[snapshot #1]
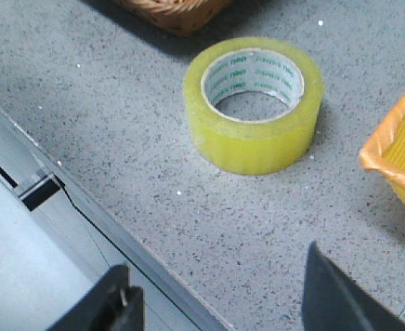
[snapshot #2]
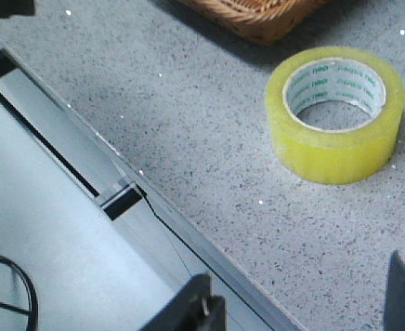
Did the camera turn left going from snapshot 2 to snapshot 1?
No
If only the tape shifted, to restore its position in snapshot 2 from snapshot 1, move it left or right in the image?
Right
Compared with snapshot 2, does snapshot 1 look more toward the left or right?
Right
